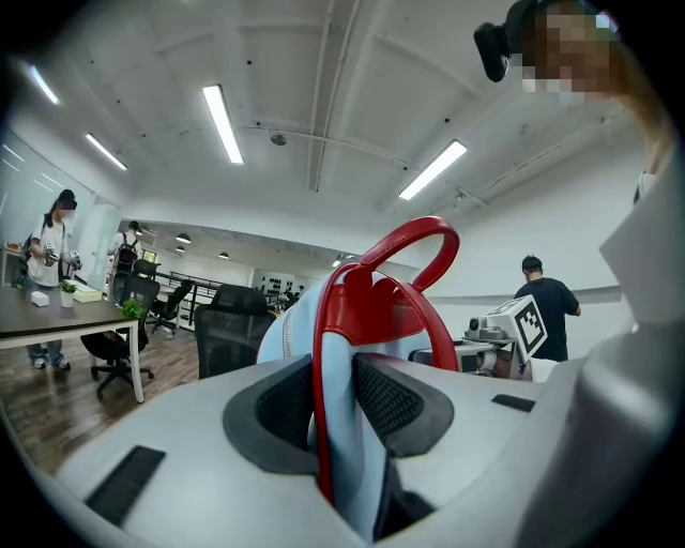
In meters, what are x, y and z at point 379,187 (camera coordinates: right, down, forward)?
(0.780, -1.714, 2.929)

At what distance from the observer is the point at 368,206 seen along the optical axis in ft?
11.355

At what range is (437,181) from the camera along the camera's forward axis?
7.542 feet

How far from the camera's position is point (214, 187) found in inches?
108.05

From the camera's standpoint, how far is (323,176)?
2.762m

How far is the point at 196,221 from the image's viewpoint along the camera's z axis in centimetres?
261.9

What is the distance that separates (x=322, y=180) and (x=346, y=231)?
1.133m

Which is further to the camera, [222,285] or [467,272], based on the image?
[467,272]

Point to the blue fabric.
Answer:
[345,427]

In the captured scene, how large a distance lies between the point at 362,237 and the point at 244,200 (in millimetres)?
2591

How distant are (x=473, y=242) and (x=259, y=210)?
13.415ft

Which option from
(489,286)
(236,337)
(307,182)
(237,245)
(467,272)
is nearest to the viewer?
(236,337)

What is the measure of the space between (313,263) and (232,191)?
3.296 meters

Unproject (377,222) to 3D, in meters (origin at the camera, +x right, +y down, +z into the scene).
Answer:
(0.832, -1.166, 3.461)

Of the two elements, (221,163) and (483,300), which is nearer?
(483,300)

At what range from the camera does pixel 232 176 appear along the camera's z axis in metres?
2.848

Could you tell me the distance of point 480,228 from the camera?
2214mm

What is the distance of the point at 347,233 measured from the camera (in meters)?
3.278
